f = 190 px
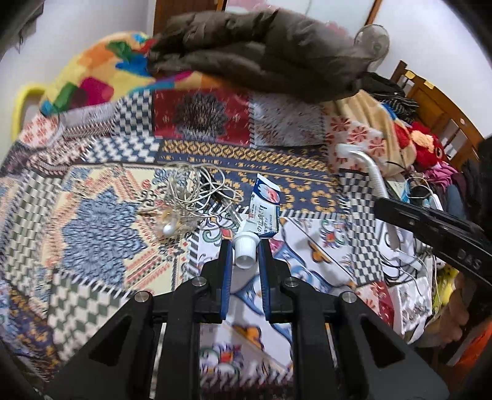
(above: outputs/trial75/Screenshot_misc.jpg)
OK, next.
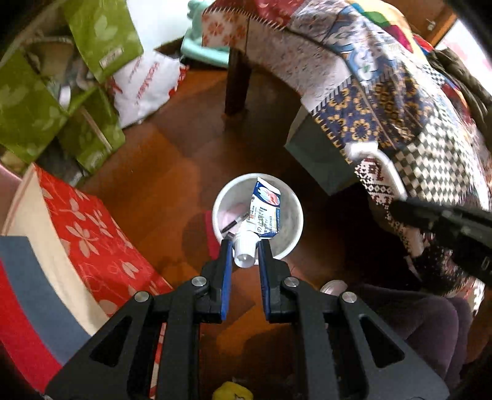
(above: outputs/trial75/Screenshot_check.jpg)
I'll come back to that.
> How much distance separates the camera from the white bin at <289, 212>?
about 41.5cm
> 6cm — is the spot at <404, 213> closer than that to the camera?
no
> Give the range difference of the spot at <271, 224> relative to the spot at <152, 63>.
about -32.4cm
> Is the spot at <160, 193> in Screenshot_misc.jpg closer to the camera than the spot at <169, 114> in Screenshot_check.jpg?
yes
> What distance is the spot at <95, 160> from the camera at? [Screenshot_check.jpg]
about 48.9cm
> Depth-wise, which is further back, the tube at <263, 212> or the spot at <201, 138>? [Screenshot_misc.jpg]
the spot at <201, 138>
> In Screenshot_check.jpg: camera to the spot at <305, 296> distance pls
about 6.7cm
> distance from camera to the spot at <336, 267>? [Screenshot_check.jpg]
about 55.7cm
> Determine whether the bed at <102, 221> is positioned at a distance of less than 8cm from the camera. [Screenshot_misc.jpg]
no
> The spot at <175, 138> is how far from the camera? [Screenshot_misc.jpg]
about 28.0cm
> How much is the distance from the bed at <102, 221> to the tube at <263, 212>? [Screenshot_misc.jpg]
about 19.8cm
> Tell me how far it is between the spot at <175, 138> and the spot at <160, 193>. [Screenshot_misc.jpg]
about 10.5cm
